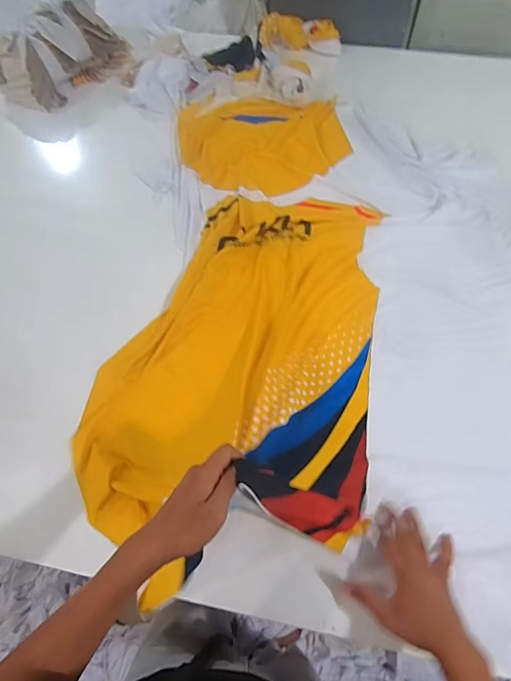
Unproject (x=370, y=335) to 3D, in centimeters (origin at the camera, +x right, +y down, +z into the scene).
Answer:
(19.5, -0.7, 72.4)

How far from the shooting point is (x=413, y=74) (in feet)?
3.517

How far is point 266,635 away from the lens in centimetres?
116.1

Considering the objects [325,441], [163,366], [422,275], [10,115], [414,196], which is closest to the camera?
[325,441]

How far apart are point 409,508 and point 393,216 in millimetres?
531

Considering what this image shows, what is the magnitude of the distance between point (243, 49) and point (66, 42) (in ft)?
1.357

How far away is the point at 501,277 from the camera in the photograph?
0.741 metres

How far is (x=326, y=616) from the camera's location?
0.545 m

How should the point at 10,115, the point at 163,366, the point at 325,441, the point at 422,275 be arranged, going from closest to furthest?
the point at 325,441 → the point at 163,366 → the point at 422,275 → the point at 10,115

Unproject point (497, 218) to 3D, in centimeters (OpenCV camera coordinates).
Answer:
(45.8, -22.8, 82.7)

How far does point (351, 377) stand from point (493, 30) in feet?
3.610

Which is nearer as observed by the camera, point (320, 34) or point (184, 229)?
point (184, 229)

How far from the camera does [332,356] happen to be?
70.8 centimetres

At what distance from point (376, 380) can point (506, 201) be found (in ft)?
1.546

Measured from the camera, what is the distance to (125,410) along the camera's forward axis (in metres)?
0.662

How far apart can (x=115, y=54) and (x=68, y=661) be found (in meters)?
1.242

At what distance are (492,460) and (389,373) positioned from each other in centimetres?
19.2

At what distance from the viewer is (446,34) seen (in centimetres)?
119.1

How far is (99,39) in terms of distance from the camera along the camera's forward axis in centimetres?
106.0

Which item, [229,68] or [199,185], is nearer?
[199,185]

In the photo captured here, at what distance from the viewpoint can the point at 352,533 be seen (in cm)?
57.0

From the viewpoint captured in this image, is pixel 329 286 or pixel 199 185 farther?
pixel 199 185

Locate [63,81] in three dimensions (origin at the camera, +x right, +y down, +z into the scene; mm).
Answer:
(-456, -611, 1035)
